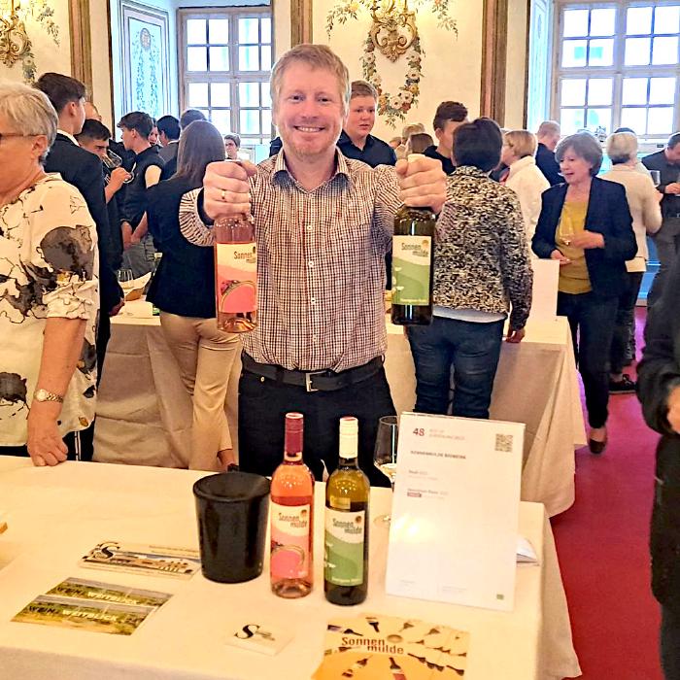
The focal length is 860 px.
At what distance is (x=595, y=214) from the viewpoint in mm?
3764

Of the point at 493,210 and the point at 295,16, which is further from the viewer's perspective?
the point at 295,16

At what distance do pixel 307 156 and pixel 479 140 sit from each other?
4.05 ft

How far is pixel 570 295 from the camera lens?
151 inches

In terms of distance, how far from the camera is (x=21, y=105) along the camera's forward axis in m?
1.92

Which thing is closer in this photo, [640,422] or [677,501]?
[677,501]

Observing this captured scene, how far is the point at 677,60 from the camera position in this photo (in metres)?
8.29

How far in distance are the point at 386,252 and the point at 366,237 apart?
0.28 ft

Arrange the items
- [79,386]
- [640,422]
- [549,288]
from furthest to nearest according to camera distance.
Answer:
[640,422], [549,288], [79,386]

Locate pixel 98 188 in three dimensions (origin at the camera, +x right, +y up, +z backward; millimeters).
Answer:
(-839, 525, -2994)

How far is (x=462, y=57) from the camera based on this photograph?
701cm

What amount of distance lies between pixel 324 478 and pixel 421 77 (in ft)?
18.9

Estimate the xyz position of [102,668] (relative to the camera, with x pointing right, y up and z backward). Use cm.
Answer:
(-29, -41, -106)

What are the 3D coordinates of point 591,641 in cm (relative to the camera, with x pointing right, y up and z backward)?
(71, -86, -244)

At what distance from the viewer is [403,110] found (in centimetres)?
717

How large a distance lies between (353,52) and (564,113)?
101 inches

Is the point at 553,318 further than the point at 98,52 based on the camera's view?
No

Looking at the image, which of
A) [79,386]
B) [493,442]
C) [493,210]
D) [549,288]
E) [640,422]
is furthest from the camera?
[640,422]

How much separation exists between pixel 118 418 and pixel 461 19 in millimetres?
4823

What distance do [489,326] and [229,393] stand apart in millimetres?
1133

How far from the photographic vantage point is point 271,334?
186 cm

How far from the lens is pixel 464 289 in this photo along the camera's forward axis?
2.94m

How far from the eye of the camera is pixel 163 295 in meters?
3.22
